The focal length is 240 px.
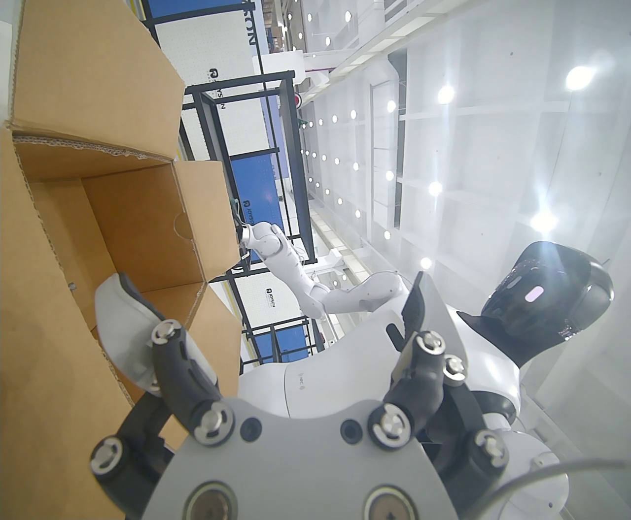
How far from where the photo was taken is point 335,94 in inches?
287.92

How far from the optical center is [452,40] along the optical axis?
3.962m

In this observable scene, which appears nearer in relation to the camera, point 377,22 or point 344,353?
point 344,353

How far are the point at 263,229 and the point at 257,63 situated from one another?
2583 mm

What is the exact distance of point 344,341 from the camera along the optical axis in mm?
569

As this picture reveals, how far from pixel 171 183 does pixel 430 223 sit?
6170 mm

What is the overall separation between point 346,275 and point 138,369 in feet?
25.343

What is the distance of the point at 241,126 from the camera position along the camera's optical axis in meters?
2.635

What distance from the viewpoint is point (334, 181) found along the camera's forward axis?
840.6 cm

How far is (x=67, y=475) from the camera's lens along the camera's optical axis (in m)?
0.096

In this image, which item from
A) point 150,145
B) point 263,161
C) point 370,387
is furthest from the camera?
point 263,161

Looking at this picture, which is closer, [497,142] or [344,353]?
[344,353]

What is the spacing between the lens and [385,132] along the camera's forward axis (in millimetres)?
6147

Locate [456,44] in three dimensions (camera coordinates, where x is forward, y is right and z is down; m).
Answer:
(3.919, 2.828, -4.017)

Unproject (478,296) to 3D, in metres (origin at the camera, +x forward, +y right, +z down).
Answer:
(4.568, 3.540, 0.628)

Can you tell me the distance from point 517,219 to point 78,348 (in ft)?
17.528

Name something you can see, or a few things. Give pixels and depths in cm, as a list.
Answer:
- box (147, 206): 41.3 cm

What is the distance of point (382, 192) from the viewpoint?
6764 millimetres
